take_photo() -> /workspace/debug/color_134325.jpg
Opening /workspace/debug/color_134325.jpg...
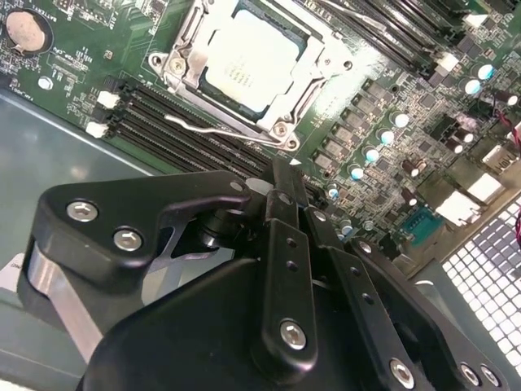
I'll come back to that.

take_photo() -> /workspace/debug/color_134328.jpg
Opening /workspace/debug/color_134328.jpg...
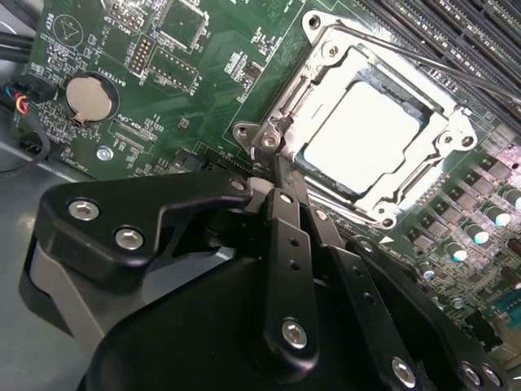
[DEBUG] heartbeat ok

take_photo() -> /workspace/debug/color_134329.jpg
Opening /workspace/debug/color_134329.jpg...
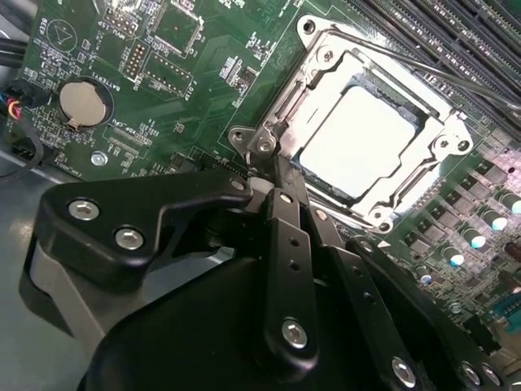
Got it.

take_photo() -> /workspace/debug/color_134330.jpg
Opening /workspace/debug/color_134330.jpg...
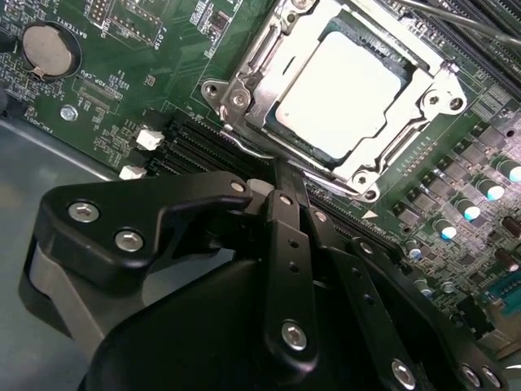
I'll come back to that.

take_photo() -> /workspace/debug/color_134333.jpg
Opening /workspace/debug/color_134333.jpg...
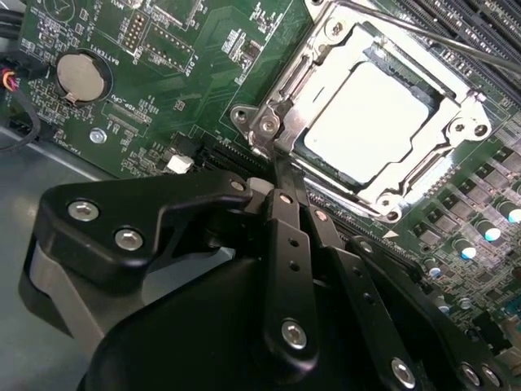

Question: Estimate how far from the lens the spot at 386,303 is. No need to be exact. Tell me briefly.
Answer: The depth is 10 centimeters.

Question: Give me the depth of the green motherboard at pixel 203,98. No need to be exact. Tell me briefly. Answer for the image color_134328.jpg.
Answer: Approximately 15 centimeters.

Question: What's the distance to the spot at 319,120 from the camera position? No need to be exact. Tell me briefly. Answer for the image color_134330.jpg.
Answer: Estimated at 14 centimeters.

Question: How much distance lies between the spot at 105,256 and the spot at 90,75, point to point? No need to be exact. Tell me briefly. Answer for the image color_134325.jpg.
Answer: Somewhere around 17 centimeters.

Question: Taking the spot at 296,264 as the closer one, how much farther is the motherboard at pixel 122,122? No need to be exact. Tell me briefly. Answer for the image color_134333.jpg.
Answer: by 7 centimeters

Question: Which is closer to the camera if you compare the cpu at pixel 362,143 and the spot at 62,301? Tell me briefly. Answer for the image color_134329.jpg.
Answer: Should be the spot at 62,301.

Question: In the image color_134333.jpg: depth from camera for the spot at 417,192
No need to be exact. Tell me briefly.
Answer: Roughly 16 centimeters from the viewpoint.

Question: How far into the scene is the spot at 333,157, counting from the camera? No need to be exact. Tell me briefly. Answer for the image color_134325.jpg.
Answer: It's roughly 21 centimeters from the lens.

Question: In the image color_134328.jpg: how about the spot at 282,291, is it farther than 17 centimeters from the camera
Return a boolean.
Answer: false

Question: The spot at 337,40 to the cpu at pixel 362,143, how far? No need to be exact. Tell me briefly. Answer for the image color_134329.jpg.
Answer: Roughly 5 centimeters.

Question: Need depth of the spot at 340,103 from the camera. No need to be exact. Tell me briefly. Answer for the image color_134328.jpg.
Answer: 14 centimeters.

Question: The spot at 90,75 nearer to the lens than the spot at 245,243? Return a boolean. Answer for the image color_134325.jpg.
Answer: false

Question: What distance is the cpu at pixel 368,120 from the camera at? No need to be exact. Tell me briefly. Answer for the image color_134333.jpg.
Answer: 14 centimeters or so.

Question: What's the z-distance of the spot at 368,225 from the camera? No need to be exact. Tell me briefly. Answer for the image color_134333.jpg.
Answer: Estimated at 17 centimeters.

